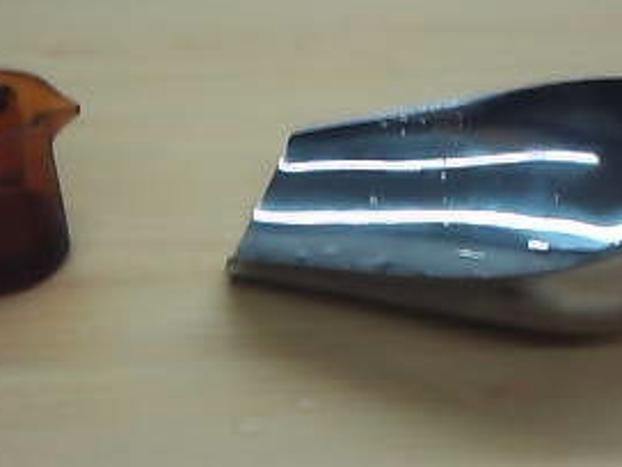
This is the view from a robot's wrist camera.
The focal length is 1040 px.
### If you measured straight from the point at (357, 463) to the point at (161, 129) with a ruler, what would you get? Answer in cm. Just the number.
21.6

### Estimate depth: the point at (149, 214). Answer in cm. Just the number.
40.8

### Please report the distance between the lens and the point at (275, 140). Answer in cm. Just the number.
45.2

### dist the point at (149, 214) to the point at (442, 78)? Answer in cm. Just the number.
16.6

